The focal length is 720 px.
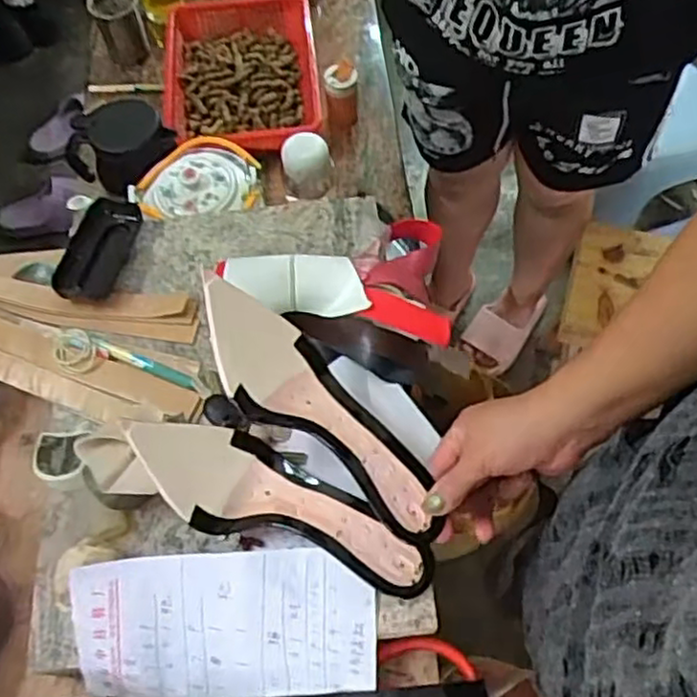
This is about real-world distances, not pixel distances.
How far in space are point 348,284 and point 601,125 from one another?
0.47m

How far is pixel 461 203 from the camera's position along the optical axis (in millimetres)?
1176

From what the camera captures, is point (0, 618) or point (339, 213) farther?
point (339, 213)

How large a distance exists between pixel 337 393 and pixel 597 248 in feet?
2.04

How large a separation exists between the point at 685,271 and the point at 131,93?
1.00 m

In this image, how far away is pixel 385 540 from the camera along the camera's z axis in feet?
1.76

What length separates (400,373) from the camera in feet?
2.00

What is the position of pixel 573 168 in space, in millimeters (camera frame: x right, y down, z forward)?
(302, -242, 976)

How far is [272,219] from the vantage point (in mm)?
698

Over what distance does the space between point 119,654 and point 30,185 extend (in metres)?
1.39

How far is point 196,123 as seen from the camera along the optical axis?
1.10 m

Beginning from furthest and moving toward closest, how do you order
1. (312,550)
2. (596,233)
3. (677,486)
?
(596,233), (312,550), (677,486)

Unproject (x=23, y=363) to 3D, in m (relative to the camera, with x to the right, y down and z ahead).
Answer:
(-0.280, 0.013, 0.625)

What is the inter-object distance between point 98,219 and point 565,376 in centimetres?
45.9

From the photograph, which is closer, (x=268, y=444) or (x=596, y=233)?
(x=268, y=444)

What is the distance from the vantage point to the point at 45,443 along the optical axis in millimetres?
582

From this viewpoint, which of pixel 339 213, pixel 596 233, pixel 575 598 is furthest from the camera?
pixel 596 233

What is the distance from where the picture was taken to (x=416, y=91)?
944mm

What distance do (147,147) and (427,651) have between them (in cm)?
68.1

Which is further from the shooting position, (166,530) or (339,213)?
(339,213)

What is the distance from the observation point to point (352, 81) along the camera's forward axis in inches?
41.68

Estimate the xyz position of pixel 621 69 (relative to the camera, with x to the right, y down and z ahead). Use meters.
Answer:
(0.302, -0.308, 0.801)

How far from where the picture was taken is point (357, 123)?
1121 mm
